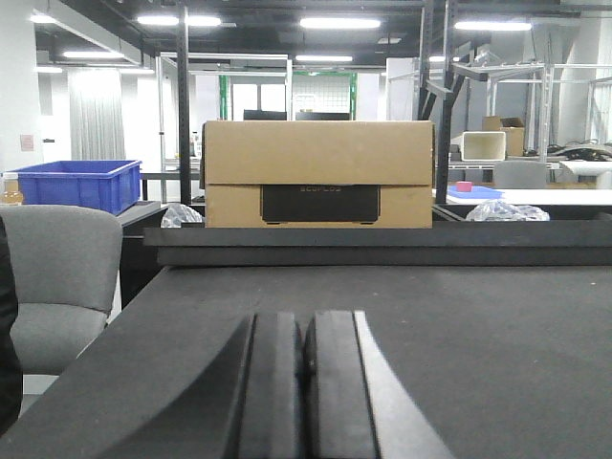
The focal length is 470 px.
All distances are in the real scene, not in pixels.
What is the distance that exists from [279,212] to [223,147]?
168 millimetres

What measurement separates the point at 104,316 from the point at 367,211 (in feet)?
2.180

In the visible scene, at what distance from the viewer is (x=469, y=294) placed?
0.774m

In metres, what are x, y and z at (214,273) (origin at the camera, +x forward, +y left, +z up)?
(0.898, 0.155, -0.123)

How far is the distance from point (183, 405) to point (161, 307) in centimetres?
68.9

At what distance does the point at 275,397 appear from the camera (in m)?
0.079

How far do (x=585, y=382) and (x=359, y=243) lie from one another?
0.470m

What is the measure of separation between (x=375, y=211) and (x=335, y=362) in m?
0.862

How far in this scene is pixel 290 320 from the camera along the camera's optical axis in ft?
0.332

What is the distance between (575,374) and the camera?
51.4cm

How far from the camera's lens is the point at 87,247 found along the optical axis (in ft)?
3.637

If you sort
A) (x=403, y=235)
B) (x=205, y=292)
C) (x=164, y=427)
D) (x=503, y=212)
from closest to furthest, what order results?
(x=164, y=427) → (x=205, y=292) → (x=403, y=235) → (x=503, y=212)

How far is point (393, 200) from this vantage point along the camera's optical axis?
3.075 feet

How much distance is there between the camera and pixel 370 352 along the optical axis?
3.66 inches

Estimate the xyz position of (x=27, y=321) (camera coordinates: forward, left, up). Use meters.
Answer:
(1.100, 0.623, -0.263)

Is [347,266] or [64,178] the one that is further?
[64,178]

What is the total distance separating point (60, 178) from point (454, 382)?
4.206 feet

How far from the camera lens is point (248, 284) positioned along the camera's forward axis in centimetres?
82.4

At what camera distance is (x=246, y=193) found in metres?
0.926

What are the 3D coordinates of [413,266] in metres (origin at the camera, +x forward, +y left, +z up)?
(0.932, -0.232, -0.114)

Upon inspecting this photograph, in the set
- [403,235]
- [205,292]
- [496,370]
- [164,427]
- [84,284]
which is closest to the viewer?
[164,427]

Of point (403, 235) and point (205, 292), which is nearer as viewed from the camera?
point (205, 292)

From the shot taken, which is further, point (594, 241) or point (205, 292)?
point (594, 241)
